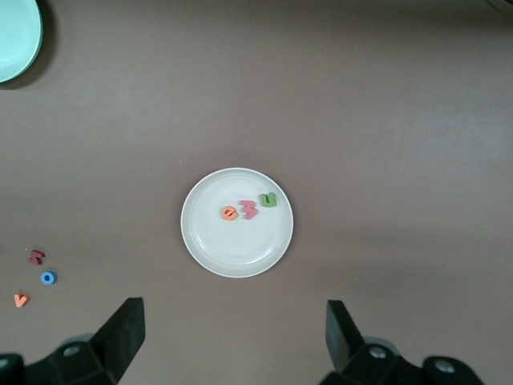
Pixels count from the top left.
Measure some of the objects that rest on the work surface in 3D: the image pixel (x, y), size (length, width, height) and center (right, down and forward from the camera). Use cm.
- white plate: [240, 247]; [19.6, 19.5, 1.6]; [-3.5, 5.6, 56.5] cm

